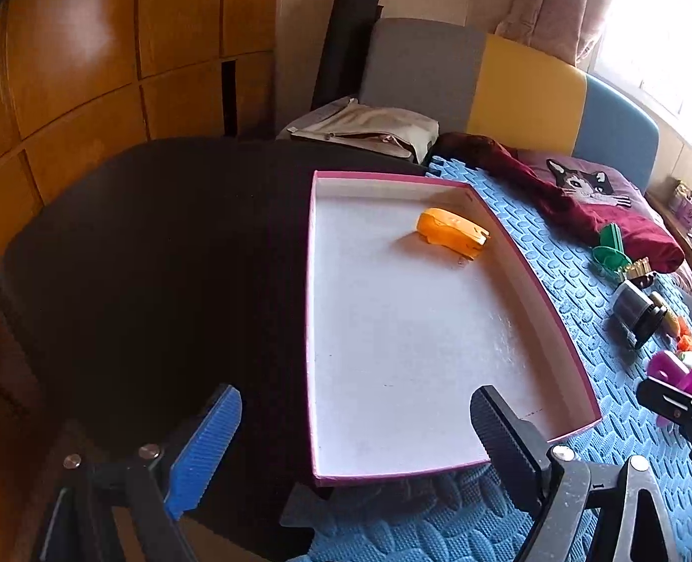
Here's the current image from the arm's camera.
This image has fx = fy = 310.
Query: I'd like to know which is nearer the camera: the spot at pixel (288, 425) or the spot at pixel (412, 99).
Result: the spot at pixel (288, 425)
Query: I'd like to know which is nearer the camera: the spot at pixel (535, 453) or the spot at pixel (528, 78).
Result: the spot at pixel (535, 453)
Query: I'd like to know which is nearer the camera: the spot at pixel (587, 393) or the spot at pixel (588, 164).
Result: the spot at pixel (587, 393)
Query: Range to the spot at pixel (364, 361), in mm?
Result: It's 193 mm away.
